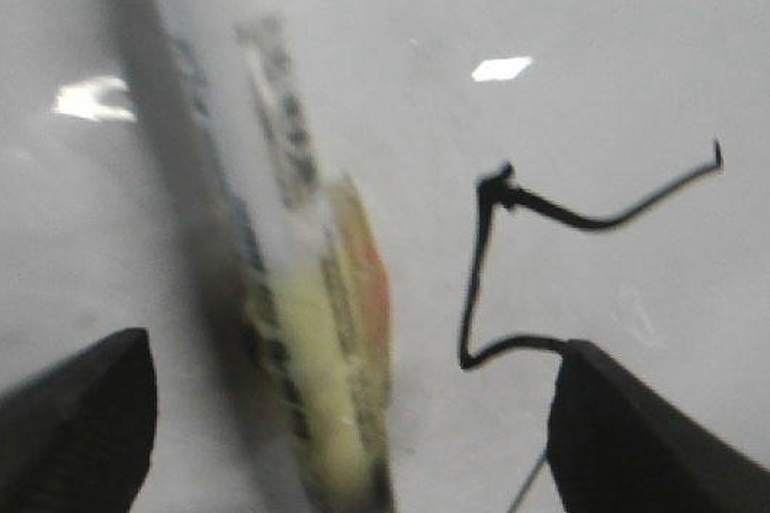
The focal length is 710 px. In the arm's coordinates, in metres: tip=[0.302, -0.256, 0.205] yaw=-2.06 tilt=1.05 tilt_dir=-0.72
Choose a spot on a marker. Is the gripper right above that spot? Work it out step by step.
Marker: at (311, 262)
Going straight down, the gripper lands at: (353, 385)
Gap right in the picture: about -0.016 m
Gap up in the picture: about 0.007 m
Picture right, in the arm's axes = (cos(yaw), sin(yaw)) = (cos(-2.06), sin(-2.06)) = (-0.470, -0.883)
Picture up, in the arm's axes = (-sin(yaw), cos(yaw)) = (0.883, -0.470)
Move = gap right * picture right + gap up * picture up = -0.016 * (-0.470, -0.883) + 0.007 * (0.883, -0.470) = (0.014, 0.011) m
Target = tip + move = (0.302, -0.256) + (0.014, 0.011) = (0.316, -0.245) m
Distance to move = sqrt(0.014^2 + 0.011^2) = 0.018 m
Lined up (within 0.02 m)? 0.018 < 0.02, so yes
